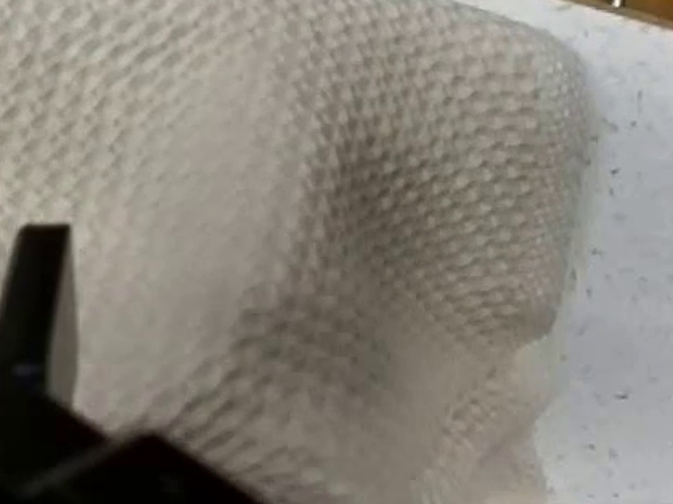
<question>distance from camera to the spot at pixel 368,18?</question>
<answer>Around 27.9 centimetres.</answer>
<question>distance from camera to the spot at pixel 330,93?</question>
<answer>Around 27.4 centimetres.</answer>
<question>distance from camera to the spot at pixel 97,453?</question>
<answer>Around 9.9 centimetres.</answer>
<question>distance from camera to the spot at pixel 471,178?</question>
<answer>Around 29.2 centimetres.</answer>
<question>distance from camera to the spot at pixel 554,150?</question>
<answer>Around 30.2 centimetres.</answer>
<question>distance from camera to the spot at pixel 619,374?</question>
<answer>Around 34.0 centimetres.</answer>
